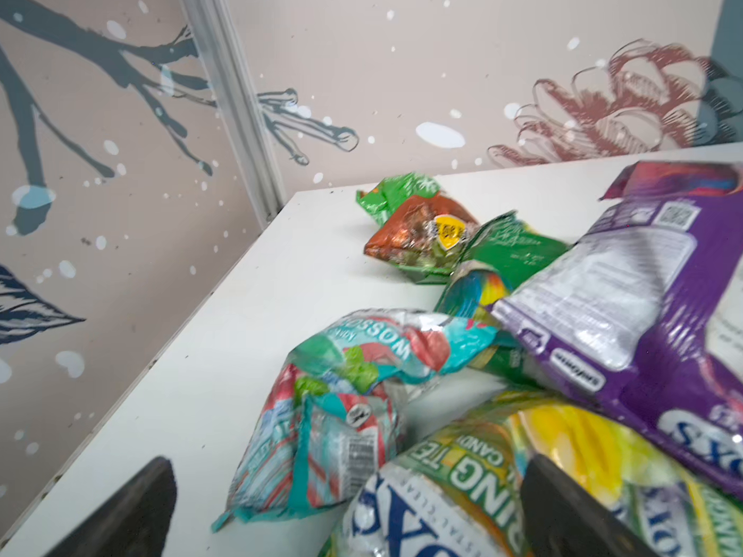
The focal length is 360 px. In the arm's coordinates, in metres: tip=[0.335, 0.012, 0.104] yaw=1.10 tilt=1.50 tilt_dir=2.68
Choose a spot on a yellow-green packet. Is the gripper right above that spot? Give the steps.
Yellow-green packet: pixel (444, 486)
Going straight down, the gripper lands at: (370, 548)
Gap right in the picture ≈ 0.026 m
Gap up in the picture ≈ 0.008 m
Picture right, in the arm's axes = (cos(yaw), sin(yaw)) = (cos(1.10), sin(1.10)) = (0.454, 0.891)
Picture up, in the arm's axes = (-sin(yaw), cos(yaw)) = (-0.891, 0.454)
Move = gap right · picture right + gap up · picture up = 0.026 · (0.454, 0.891) + 0.008 · (-0.891, 0.454) = (0.005, 0.027) m
Goal = tip + move = (0.335, 0.012) + (0.005, 0.027) = (0.340, 0.039) m
Length of the move = √(0.005² + 0.027²) = 0.027 m
Lined up (within 0.02 m)? 0.027 ≥ 0.02, so no
